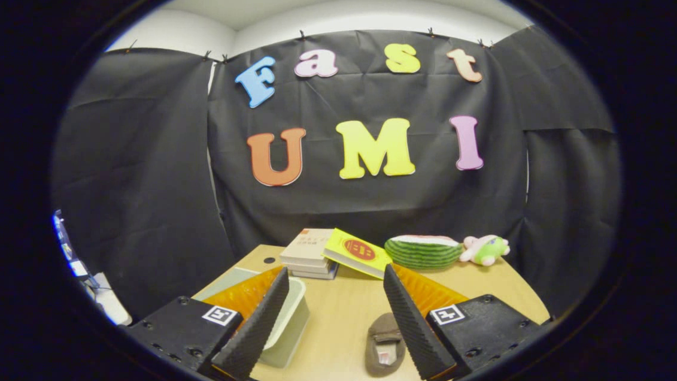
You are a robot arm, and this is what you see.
range to the point at 314,297	530 mm.
far object the small green-pink plush at 485,249 vs the point at 395,60	The point at 395,60.
depth of the yellow book at 358,252	650 mm.
